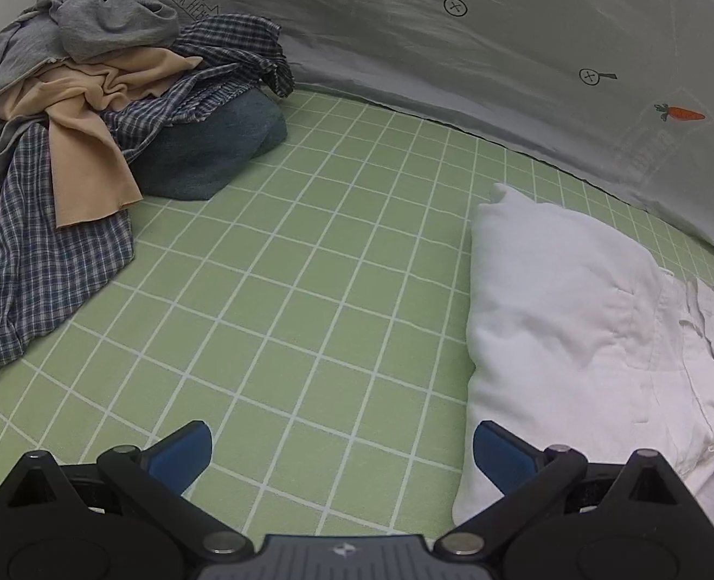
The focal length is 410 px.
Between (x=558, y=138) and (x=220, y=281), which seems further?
(x=558, y=138)

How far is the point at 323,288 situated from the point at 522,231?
15.7cm

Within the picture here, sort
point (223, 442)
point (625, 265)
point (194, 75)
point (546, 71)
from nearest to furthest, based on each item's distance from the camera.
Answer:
point (223, 442) < point (625, 265) < point (194, 75) < point (546, 71)

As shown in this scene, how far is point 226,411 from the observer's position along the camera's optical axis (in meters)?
0.237

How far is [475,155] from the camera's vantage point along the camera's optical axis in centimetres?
46.8

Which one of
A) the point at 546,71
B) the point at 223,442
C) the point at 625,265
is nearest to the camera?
the point at 223,442

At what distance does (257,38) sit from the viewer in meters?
0.391

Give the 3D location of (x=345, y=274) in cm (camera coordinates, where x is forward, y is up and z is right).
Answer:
(31.9, 1.3, -0.9)

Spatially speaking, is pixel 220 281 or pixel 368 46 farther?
pixel 368 46

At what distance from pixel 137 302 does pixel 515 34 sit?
20.01 inches

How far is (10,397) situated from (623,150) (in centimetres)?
73.6

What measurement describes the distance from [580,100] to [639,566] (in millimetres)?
559

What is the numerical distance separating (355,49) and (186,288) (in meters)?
0.415

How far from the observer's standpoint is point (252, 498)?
0.671 feet

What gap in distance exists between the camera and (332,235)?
344 mm

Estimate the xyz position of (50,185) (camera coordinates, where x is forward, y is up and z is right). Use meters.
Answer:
(0.273, 0.100, -0.265)

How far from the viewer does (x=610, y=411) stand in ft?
0.700

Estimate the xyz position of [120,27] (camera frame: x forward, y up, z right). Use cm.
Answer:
(29.5, 27.3, -23.2)

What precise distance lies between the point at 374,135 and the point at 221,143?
189 mm

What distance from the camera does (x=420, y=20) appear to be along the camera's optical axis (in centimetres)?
43.5

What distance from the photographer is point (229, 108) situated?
1.198ft

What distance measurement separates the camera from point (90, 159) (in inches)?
11.37

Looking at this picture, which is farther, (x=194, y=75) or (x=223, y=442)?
(x=194, y=75)
